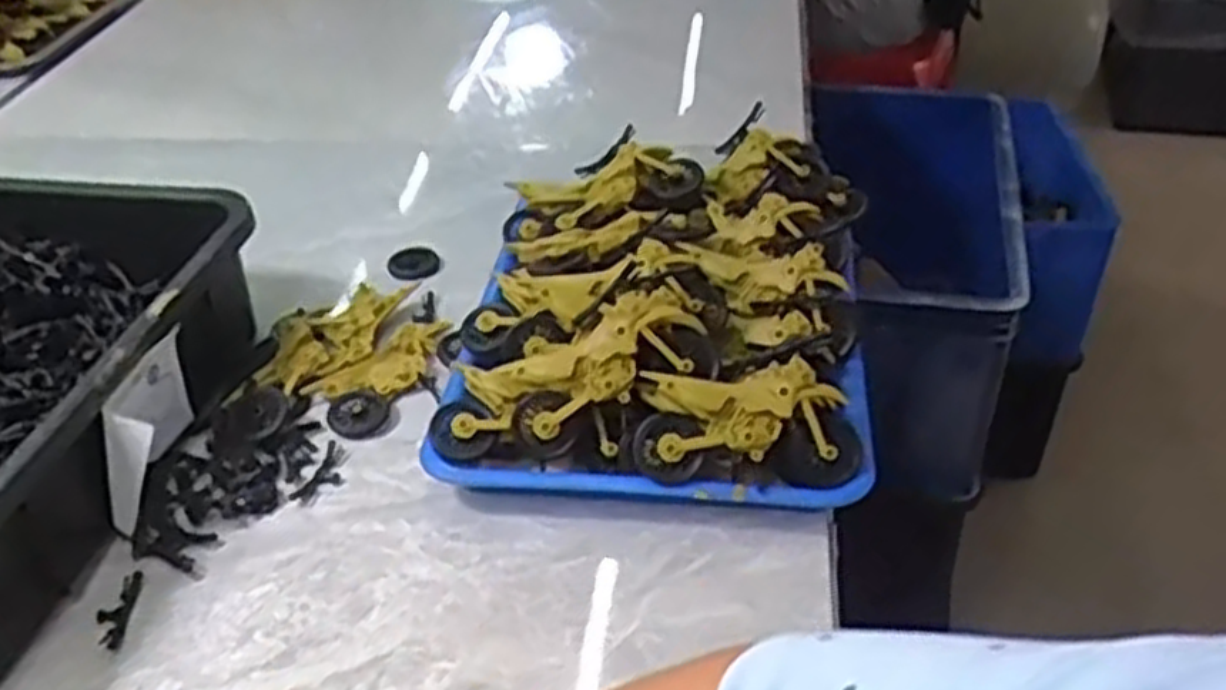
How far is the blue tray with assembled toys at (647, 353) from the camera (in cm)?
70.4
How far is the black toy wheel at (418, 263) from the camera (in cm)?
82.2
